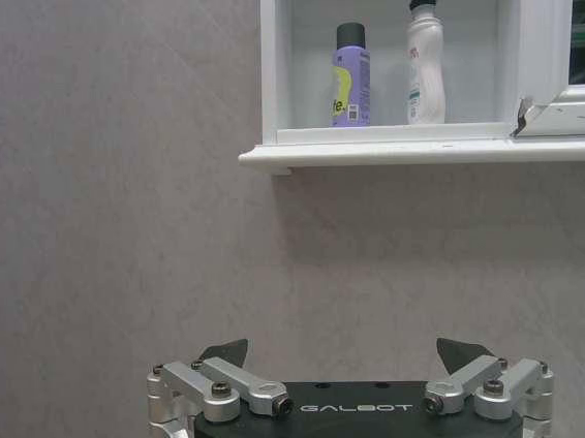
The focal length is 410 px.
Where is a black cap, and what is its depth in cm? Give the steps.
Position in the image: (351, 33)
Edges: (337, 36), (365, 36)
Size in pixels = 365 - 337 = 28 px
Physical size ≈ 3.2 cm
Depth = focal length * physical size / size in pixels = 410 * 3.2 / 28 = 46.9 cm
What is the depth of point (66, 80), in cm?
61.1
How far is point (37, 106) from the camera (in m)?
0.622
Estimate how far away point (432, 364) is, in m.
0.565
